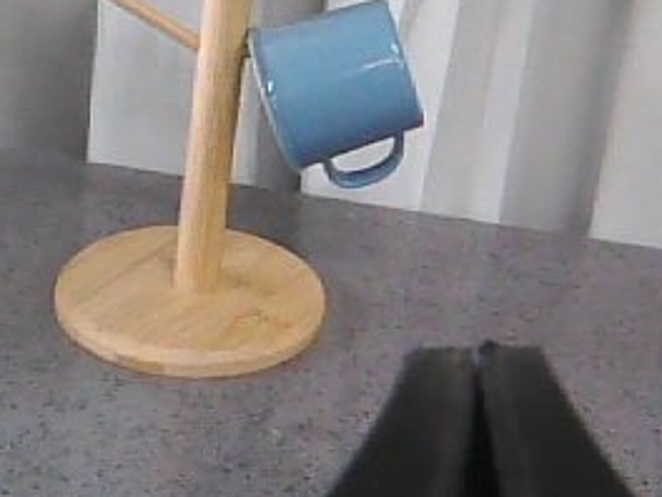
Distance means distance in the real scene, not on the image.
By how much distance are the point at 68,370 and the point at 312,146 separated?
5.78 inches

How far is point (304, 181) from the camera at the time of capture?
0.774m

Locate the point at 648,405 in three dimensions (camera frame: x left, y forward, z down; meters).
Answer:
(-0.157, 0.604, 0.078)

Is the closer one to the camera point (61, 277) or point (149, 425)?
point (149, 425)

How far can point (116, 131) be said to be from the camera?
77.4cm

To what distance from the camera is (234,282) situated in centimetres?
64.0

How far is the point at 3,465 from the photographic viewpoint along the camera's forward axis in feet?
1.696

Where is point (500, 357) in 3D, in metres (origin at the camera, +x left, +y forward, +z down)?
(-0.015, 0.112, 0.010)

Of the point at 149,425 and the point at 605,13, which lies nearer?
the point at 149,425

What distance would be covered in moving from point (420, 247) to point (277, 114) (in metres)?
0.193

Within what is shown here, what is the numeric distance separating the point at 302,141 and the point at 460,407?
0.469 m

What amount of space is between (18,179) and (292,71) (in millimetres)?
249

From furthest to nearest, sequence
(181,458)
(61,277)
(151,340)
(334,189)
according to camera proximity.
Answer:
(334,189) → (61,277) → (151,340) → (181,458)

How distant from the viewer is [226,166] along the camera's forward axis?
1.972 ft

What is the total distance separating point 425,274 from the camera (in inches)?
27.33

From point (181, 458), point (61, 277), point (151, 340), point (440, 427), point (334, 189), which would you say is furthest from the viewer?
point (334, 189)

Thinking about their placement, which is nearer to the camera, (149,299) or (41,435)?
(41,435)

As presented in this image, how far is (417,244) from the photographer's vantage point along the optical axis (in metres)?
0.726

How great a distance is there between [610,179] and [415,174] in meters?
0.121

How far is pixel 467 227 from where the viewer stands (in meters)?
0.753

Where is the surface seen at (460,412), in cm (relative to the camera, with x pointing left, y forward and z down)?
(-1.0, 9.9, 1.3)

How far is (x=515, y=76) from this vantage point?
723 mm

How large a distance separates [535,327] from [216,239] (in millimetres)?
176
